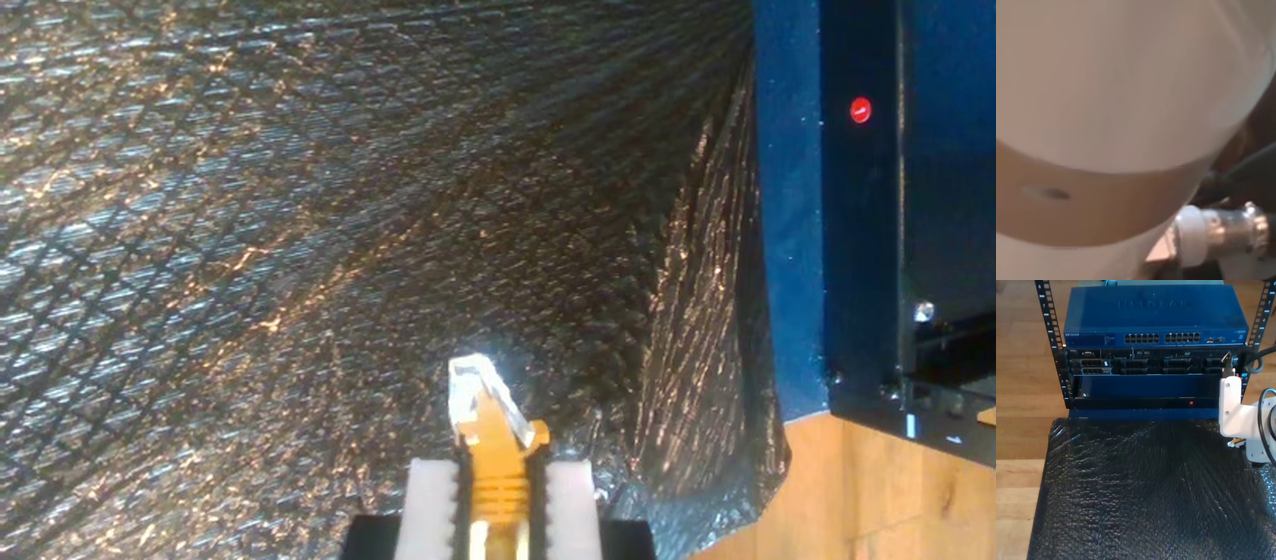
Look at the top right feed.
> Checking: how far is the spot at (1089, 155) from my camera right now? A rough figure will do.
Close to 156 mm.
> Checking: how far is the spot at (1006, 6) from my camera right now? A rough figure will do.
Close to 129 mm.
> Checking: how far is the spot at (1132, 88) from my camera right now? A rough figure will do.
Close to 139 mm.
